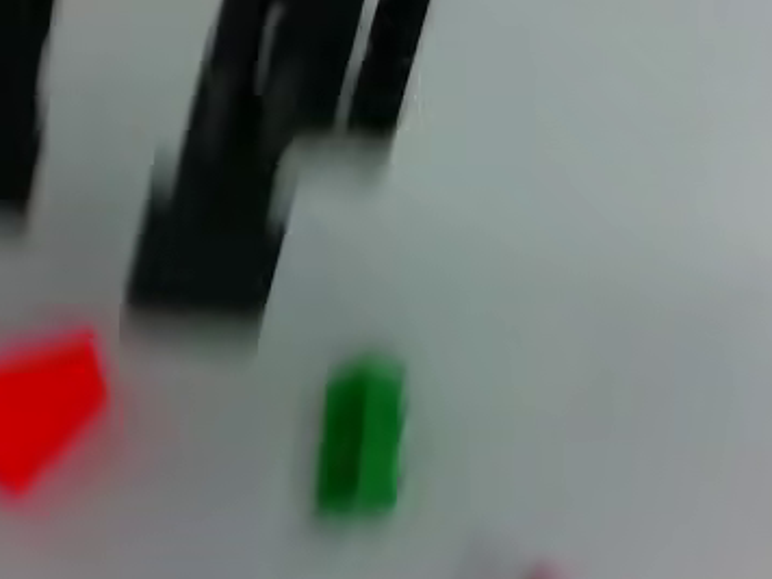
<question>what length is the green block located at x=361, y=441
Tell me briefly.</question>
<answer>Looks like 0.032 metres.</answer>
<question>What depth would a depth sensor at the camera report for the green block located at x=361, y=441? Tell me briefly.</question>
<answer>I'd estimate 0.265 metres.</answer>
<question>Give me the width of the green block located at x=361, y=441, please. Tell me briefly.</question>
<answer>Roughly 0.016 metres.</answer>
